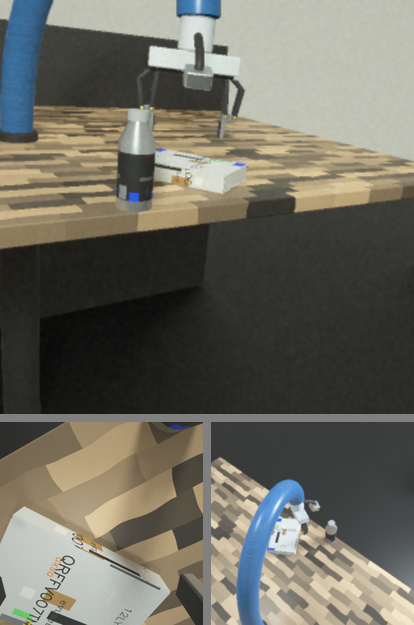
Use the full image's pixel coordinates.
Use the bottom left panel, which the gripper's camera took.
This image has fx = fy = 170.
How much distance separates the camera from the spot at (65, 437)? Its depth is about 6.0 inches.
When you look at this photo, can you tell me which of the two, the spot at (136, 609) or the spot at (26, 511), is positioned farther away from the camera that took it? The spot at (136, 609) is the more distant one.
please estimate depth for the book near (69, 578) Depth: 6.7 inches.
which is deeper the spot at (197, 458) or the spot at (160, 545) Looks like the spot at (160, 545).
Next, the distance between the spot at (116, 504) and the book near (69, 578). Around 3.6 inches, point to point.
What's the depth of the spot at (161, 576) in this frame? 8.6 inches.
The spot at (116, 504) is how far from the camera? Around 7.0 inches.
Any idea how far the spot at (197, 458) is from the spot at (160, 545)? I'd say 3.9 inches.
